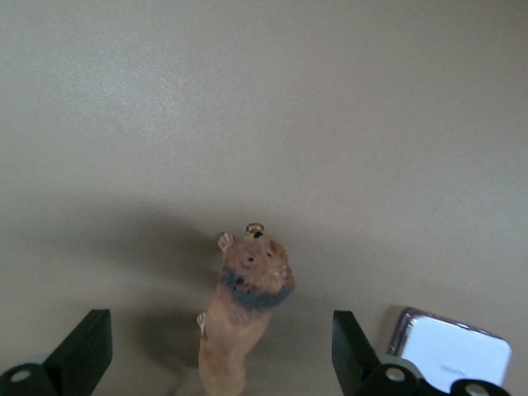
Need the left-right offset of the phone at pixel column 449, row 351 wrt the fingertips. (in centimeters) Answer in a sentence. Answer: In the left-right direction, the phone at pixel column 449, row 351 is displaced from the claw by 15.2 centimeters right.
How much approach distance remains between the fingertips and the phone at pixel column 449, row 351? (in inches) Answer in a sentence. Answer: The remaining forward travel before the fingers are even with the phone at pixel column 449, row 351 is 3.5 inches.
